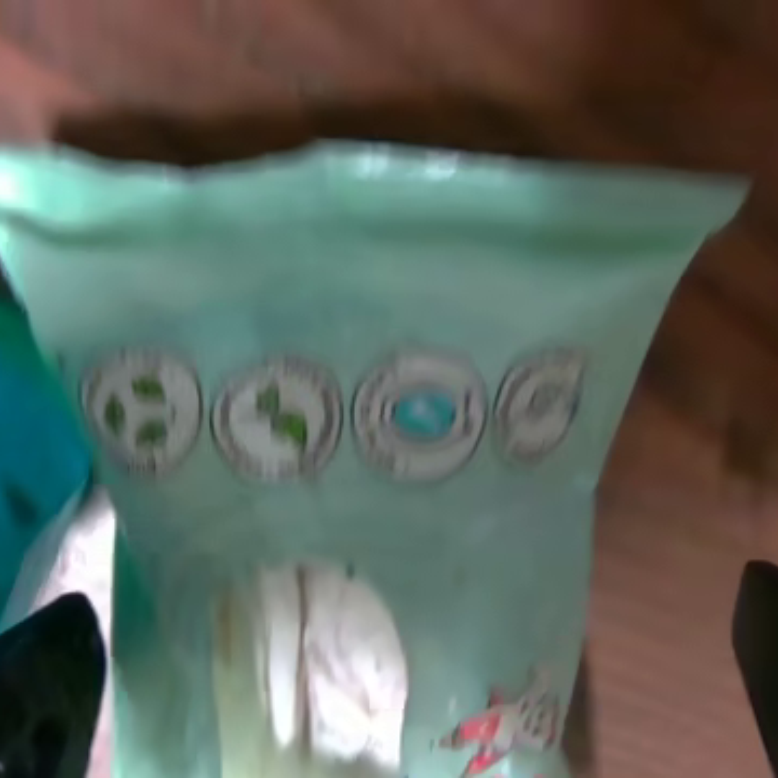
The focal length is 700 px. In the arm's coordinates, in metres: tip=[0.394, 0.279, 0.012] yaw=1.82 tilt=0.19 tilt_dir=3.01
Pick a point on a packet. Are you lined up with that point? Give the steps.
Packet: at (344, 320)
Going straight down, the gripper lands at: (388, 566)
Gap right in the image ~ -0.006 m
Gap up in the image ~ 0.044 m
Image right, in the arm's axes = (cos(yaw), sin(yaw)) = (cos(1.82), sin(1.82)) = (-0.247, 0.969)
Image up, in the arm's axes = (-sin(yaw), cos(yaw)) = (-0.969, -0.247)
Move = gap right * image right + gap up * image up = -0.006 * (-0.247, 0.969) + 0.044 * (-0.969, -0.247) = (-0.041, -0.017) m
Goal = tip + move = (0.394, 0.279) + (-0.041, -0.017) = (0.353, 0.262) m
Length of the move = sqrt((-0.041)**2 + (-0.017)**2) = 0.044 m
Lined up (within 0.02 m)? 0.044 >= 0.02, so no
